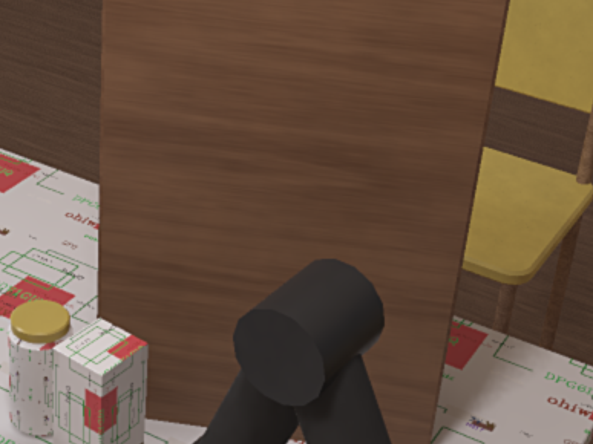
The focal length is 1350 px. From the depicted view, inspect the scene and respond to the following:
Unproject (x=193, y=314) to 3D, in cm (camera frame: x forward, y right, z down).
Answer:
(151.6, -11.5, 10.4)

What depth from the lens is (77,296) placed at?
1.80 meters

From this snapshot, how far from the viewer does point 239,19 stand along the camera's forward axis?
132.6 centimetres

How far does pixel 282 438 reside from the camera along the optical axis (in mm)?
1231

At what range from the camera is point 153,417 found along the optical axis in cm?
159.8

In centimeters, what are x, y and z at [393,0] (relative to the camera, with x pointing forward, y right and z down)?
(130.2, 9.3, -21.3)

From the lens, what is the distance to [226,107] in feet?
4.52

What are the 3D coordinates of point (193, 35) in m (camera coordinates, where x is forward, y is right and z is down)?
(1.340, -0.102, -0.186)

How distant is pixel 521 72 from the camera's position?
2.66 m

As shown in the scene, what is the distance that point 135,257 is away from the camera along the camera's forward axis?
1484 millimetres

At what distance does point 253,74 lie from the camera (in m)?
1.36

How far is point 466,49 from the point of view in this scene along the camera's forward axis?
1.32m
